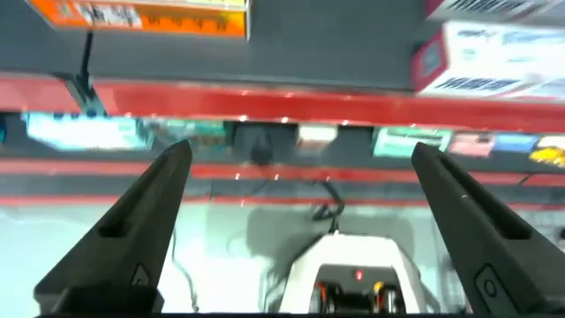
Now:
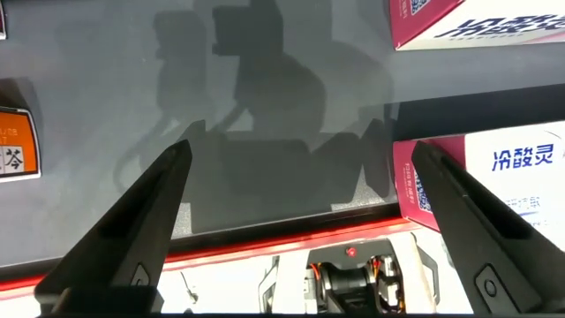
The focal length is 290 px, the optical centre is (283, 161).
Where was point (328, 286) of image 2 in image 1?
[332, 311]
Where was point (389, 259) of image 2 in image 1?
[393, 295]
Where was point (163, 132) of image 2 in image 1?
[310, 36]
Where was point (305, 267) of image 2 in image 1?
[313, 284]
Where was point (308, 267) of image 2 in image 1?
[316, 285]
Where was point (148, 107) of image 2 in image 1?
[304, 24]
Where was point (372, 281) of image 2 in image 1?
[375, 313]
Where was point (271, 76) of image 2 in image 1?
[366, 23]
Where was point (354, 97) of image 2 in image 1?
[407, 40]
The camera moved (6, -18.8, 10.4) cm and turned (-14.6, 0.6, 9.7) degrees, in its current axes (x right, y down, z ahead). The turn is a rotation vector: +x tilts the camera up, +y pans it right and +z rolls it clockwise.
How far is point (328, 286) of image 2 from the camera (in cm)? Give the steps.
Same point in image 1: (332, 311)
Lens distortion: small
With the camera's turn undone = (332, 311) rotated by (14.6, -0.6, -9.7) degrees = (341, 218)
Disparity in y = 218 - 286 = -68 px
Pixels from centre = 218 - 161 = 57 px
Depth = (focal length * move down - pixels from centre * move ahead) / disparity = (290 * (-18.8) - 57 * 10.4) / (-68) = (-5452 - 592.8) / (-68) = -6044.8 / (-68) = 88.9 cm
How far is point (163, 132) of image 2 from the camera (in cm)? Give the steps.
Same point in image 1: (310, 36)
Lens distortion: small
With the camera's turn undone = (310, 36) rotated by (14.6, -0.6, -9.7) degrees = (279, -68)
Disparity in y = -68 - 132 = -200 px
Pixels from centre = -68 - 161 = -229 px
Depth = (focal length * move down - pixels from centre * move ahead) / disparity = (290 * (-18.8) - (-229) * 10.4) / (-200) = (-5452 - (-2381.6)) / (-200) = -3070.4 / (-200) = 15.4 cm
